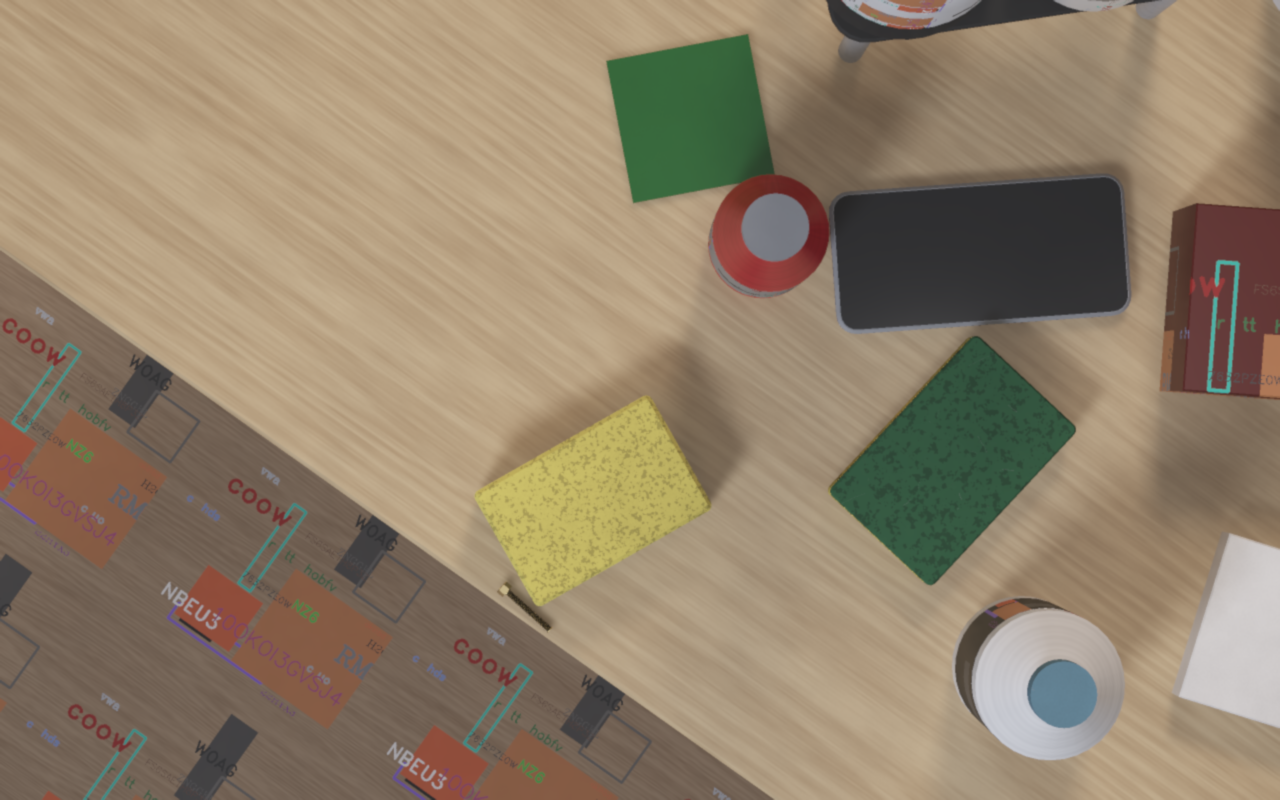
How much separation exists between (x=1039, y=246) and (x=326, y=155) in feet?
1.17

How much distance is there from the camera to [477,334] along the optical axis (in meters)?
1.49

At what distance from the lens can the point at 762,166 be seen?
1.49 m

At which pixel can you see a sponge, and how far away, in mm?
(952,460), 1468 mm

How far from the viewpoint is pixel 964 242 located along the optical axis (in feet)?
4.87

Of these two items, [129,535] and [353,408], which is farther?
[129,535]

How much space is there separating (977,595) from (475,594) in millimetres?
784

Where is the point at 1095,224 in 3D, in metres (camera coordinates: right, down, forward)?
(0.226, -0.087, 1.484)

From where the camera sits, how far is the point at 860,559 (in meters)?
1.49

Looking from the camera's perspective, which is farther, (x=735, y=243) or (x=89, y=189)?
(x=89, y=189)

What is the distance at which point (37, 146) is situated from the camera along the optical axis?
149.3cm

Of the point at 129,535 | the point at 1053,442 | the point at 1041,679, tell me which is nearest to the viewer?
the point at 1041,679

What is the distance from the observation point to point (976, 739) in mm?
1492

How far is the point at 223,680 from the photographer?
7.279 feet

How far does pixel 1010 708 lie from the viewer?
137.2cm

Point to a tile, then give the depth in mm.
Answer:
(690,118), 1490 mm

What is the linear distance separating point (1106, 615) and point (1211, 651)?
55 millimetres

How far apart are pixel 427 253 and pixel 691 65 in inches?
6.36

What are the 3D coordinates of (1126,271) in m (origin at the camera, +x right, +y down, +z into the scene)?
(0.242, -0.064, 1.485)
